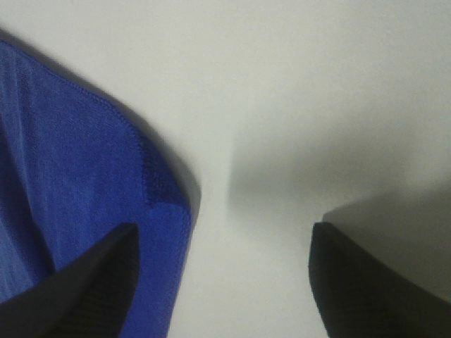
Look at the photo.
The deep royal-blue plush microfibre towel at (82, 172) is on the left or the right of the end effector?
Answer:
Confirmed: left.
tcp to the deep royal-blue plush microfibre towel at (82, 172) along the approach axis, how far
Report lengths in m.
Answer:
Around 0.10 m forward.
